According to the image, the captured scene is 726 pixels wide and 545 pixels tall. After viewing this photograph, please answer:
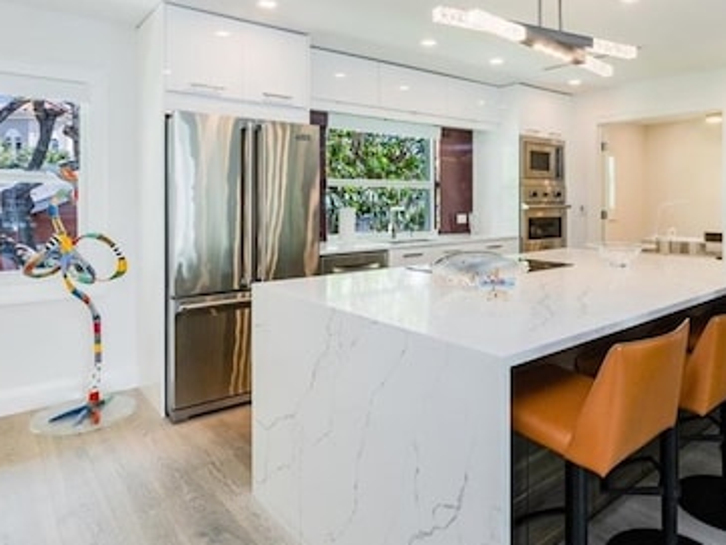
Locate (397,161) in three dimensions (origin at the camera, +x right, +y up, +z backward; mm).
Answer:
(344, 1055, -5096)

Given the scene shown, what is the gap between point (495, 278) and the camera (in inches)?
88.2

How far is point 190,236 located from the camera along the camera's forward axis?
3475 mm

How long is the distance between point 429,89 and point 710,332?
354cm

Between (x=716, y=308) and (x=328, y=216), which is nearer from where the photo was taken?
(x=716, y=308)

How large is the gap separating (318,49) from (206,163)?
139 cm

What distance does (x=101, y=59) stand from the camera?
3808 mm

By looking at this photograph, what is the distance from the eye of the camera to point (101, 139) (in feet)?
12.8

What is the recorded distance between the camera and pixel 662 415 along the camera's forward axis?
5.23ft

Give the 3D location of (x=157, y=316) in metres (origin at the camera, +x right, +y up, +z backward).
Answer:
(-1.24, -0.25, -3.65)

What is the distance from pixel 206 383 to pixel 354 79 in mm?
2491

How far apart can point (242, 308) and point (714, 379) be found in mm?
2722

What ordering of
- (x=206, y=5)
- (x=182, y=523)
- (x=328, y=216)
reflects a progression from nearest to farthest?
(x=182, y=523), (x=206, y=5), (x=328, y=216)

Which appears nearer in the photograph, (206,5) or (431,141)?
(206,5)

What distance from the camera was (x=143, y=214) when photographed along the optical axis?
386 centimetres

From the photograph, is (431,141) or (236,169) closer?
(236,169)

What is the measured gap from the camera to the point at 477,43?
390 cm

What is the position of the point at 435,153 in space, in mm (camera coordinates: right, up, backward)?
(736, 1186, -5304)

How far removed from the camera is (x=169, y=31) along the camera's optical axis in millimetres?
3323

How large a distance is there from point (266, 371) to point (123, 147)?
2.30m

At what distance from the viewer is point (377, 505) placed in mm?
1840

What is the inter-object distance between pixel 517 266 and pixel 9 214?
322cm

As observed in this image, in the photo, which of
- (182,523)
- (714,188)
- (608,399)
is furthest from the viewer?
(714,188)
